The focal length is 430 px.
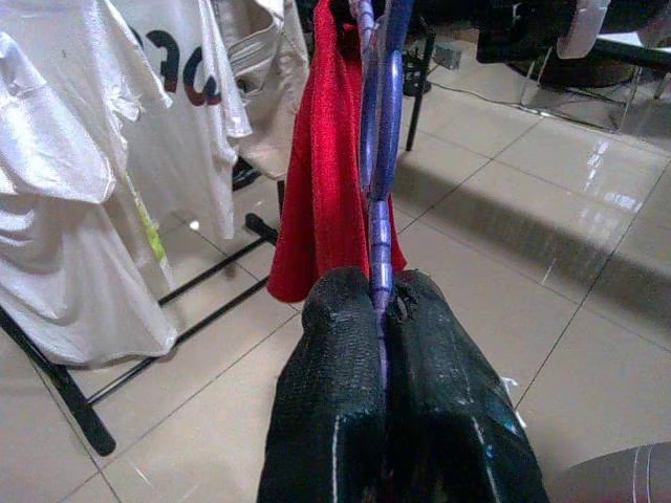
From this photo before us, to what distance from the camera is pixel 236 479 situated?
821mm

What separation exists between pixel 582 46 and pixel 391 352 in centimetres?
19.7

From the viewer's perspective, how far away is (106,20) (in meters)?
0.567

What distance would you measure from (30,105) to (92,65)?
9.8cm

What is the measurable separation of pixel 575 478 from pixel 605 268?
98.0cm

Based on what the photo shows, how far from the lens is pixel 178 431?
0.879 meters

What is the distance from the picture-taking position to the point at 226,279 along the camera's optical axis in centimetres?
117.8

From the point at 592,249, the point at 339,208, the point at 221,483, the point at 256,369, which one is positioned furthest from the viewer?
the point at 592,249

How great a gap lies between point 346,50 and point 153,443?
35.79 inches

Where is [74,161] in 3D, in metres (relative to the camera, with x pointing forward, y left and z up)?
(0.614, 0.382, 0.130)

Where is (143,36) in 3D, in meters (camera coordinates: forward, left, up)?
(0.692, 0.319, 0.353)

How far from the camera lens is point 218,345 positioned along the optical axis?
1.023m

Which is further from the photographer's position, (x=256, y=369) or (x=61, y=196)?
(x=256, y=369)

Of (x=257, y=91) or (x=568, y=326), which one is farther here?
(x=568, y=326)

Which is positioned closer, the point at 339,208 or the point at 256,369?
the point at 339,208

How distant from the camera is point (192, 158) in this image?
83.1 cm

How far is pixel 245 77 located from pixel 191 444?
74.3cm

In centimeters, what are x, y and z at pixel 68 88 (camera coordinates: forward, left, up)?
(60.2, 38.3, 23.2)

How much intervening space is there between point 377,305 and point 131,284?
828mm

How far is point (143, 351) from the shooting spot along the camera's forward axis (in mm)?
917

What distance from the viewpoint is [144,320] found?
2.821 ft

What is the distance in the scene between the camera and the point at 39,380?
3.119 feet

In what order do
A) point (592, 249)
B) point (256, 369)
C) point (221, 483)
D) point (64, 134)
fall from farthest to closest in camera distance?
point (592, 249), point (256, 369), point (221, 483), point (64, 134)
